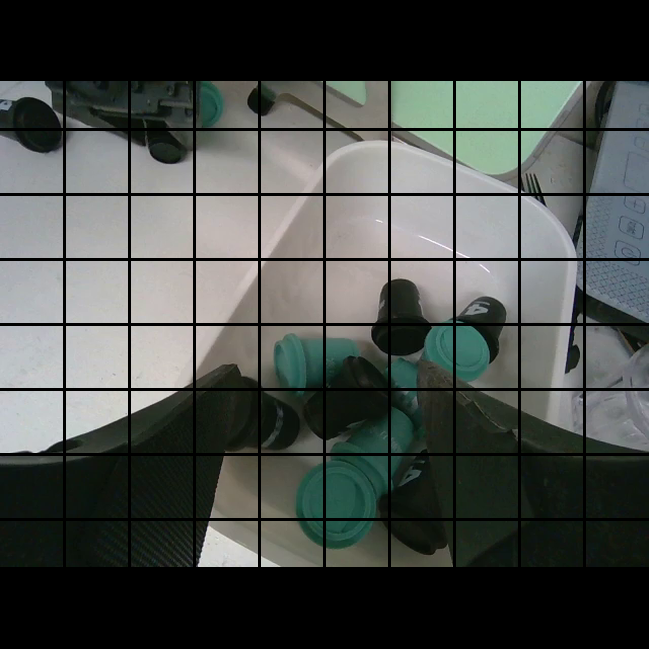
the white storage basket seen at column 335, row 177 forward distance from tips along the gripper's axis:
15 cm
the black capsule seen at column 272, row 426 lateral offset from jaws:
left by 2 cm
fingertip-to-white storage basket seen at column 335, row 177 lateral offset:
right by 1 cm
